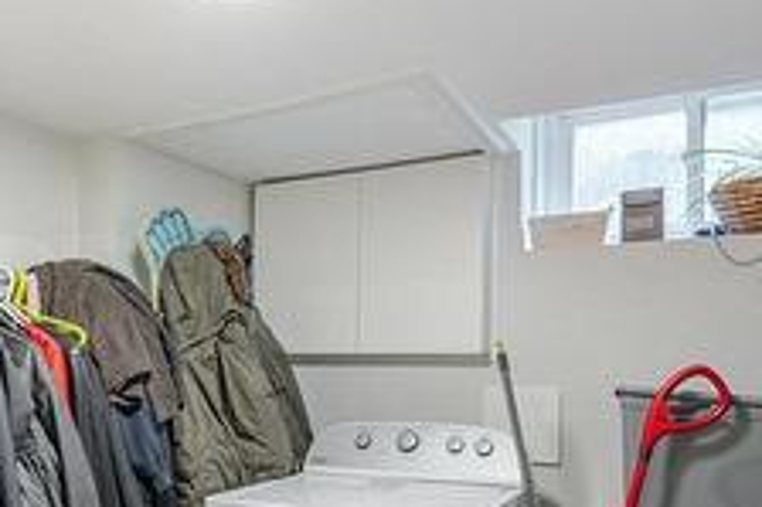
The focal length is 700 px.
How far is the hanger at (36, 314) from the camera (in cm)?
203.7
